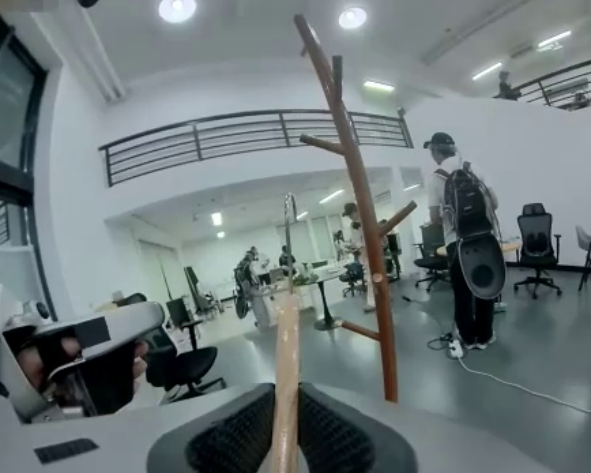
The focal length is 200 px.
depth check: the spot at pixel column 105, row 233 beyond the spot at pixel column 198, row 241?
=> No
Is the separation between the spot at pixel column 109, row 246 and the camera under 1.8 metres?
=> No
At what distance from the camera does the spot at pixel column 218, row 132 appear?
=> 3.69 metres
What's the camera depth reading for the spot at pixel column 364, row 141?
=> 4.86 metres
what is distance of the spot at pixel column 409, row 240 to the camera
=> 4.89 metres
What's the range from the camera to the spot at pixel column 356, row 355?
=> 2.00 metres
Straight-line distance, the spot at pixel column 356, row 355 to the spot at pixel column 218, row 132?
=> 4.23 metres
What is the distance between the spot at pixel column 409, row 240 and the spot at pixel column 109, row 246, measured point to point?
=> 6.24 metres
